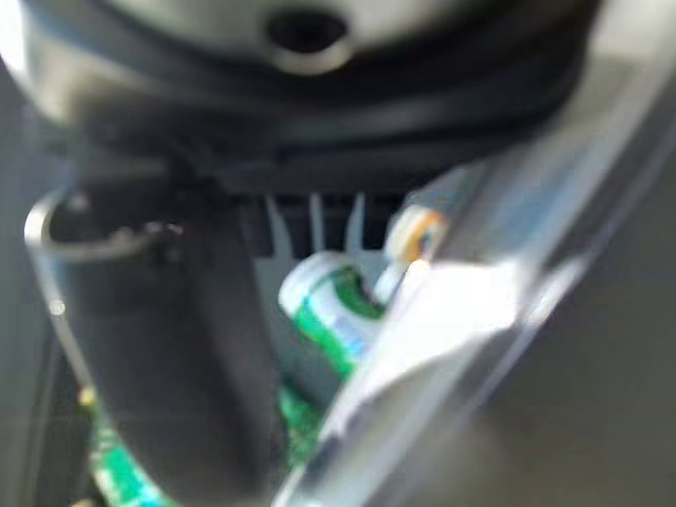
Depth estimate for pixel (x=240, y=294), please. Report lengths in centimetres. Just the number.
7.6
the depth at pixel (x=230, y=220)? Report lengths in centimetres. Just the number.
7.4
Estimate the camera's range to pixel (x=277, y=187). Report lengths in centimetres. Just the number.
7.1
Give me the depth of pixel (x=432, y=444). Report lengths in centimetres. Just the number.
8.8
